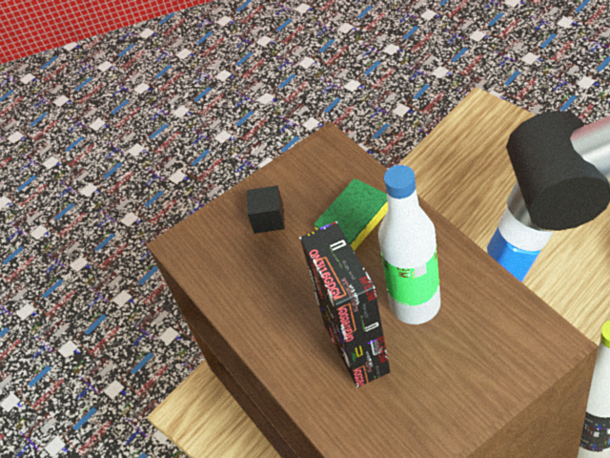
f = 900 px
Measured from the camera, the farther of the cube seen at (265,209) and the point at (209,364) is the point at (209,364).
The range from the camera to the bottle seen at (608,395) is 1.11m.
Between the box seen at (347,302) and the bottle seen at (608,395), the distance is 0.43m.
Seen from the camera, the box seen at (347,302) lies at a depth of 0.87m.
